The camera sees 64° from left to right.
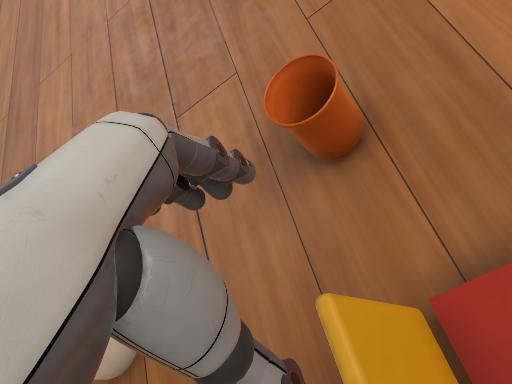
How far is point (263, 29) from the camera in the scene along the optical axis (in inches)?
25.36

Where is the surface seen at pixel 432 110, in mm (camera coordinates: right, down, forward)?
(190, -88, 439)

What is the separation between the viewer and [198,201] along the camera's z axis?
228mm

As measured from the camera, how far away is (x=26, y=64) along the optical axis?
45.84 inches

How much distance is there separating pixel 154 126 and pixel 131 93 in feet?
2.339

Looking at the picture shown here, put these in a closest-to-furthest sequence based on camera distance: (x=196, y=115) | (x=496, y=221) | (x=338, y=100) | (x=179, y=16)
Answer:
(x=496, y=221) < (x=338, y=100) < (x=196, y=115) < (x=179, y=16)

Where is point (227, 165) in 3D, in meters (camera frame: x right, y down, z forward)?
(-0.013, -0.012, 0.183)

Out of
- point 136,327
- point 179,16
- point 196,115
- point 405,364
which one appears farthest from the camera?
point 179,16

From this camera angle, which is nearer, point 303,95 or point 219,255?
point 303,95

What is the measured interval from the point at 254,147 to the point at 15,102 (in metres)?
0.864

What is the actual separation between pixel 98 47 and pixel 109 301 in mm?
992

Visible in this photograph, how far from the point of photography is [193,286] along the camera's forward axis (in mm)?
102

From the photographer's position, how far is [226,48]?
0.679 metres

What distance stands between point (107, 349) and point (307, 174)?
0.328 meters

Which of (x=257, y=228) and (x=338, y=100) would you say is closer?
(x=338, y=100)

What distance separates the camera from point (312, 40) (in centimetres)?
57.6

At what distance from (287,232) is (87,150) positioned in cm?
38.8

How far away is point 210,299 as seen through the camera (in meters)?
0.106

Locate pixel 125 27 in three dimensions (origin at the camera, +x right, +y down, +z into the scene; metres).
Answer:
(-0.290, -0.366, 0.909)

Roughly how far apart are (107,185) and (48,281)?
3.1 cm

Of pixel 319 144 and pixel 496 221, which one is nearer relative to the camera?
pixel 496 221

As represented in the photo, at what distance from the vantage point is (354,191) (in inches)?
17.91

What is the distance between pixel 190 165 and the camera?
0.163m
